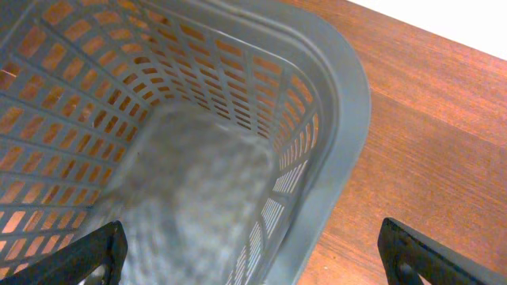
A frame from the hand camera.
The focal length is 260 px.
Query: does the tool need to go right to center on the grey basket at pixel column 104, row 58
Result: no
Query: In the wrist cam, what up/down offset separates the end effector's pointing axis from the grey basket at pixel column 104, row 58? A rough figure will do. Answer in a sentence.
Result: In the tool frame, the grey basket at pixel column 104, row 58's up/down displacement from the approach line is 1in up.
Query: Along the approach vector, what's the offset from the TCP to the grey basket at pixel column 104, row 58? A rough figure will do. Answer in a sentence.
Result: Counting only the direction the gripper points, the grey basket at pixel column 104, row 58 is ahead of the jaw tips by 10in.
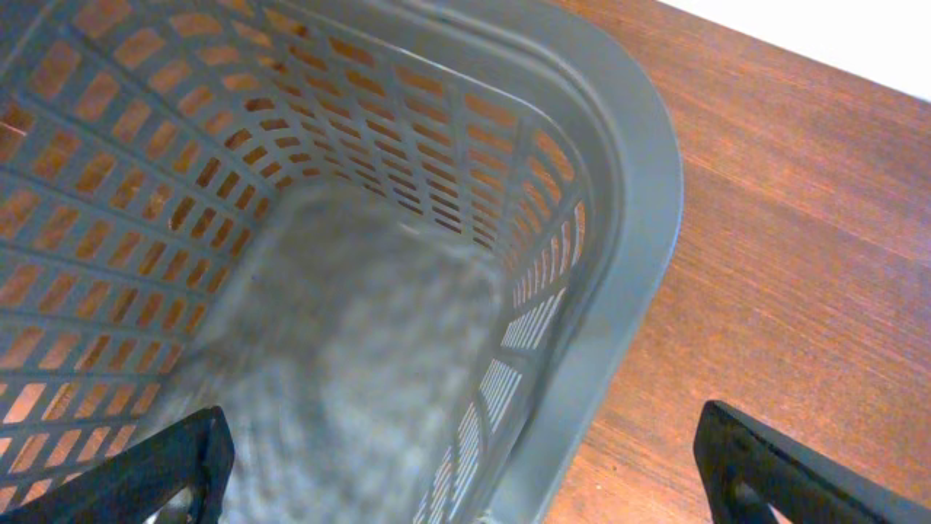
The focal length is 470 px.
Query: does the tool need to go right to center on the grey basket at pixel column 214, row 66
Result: no
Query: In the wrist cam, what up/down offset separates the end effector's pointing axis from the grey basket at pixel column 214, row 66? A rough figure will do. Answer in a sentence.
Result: In the tool frame, the grey basket at pixel column 214, row 66's up/down displacement from the approach line is 2in up.
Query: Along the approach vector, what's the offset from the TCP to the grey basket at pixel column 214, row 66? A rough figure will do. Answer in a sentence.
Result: Counting only the direction the gripper points, the grey basket at pixel column 214, row 66 is ahead of the jaw tips by 9in.
